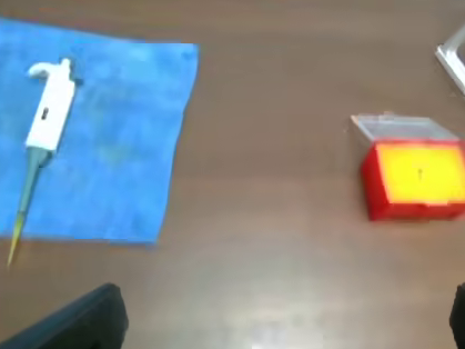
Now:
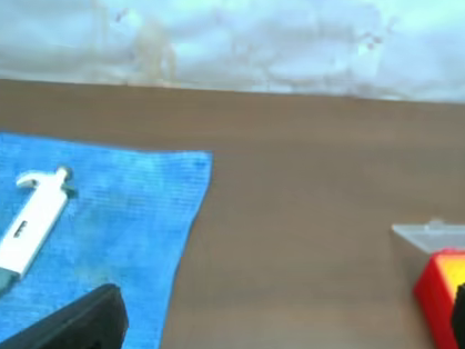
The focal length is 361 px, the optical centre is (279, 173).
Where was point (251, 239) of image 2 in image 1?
[234, 125]
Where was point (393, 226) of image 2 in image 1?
[351, 116]
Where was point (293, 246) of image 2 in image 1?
[268, 131]
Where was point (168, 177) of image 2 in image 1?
[160, 67]
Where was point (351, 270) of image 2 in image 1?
[313, 152]
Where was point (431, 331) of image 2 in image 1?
[366, 197]
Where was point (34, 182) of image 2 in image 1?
[44, 72]
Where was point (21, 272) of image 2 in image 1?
[54, 150]
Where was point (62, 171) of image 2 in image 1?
[67, 61]
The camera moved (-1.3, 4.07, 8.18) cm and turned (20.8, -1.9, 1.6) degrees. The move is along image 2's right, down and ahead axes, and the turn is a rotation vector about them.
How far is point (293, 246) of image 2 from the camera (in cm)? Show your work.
Same point in image 1: (268, 131)
Lens distortion: small
Corrected for the turn = (268, 131) rotated by (-20.8, 1.9, -1.6) degrees = (281, 264)
Disparity in y = 264 - 246 = 18 px
Pixels from centre = 264 - 173 = 91 px
Depth = (focal length × move down - pixels from centre × move ahead) / disparity = (361 × 4.07 - 91 × 8.18) / 18 = (1469.27 - 744.38) / 18 = 724.89 / 18 = 40.3 cm
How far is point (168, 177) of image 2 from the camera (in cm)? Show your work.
Same point in image 1: (160, 67)
Lens distortion: small
Corrected for the turn = (160, 67) rotated by (-20.8, 1.9, -1.6) degrees = (176, 204)
Disparity in y = 204 - 177 = 27 px
Pixels from centre = 204 - 173 = 31 px
Depth = (focal length × move down - pixels from centre × move ahead) / disparity = (361 × 4.07 - 31 × 8.18) / 27 = (1469.27 - 253.58) / 27 = 1215.69 / 27 = 45.0 cm
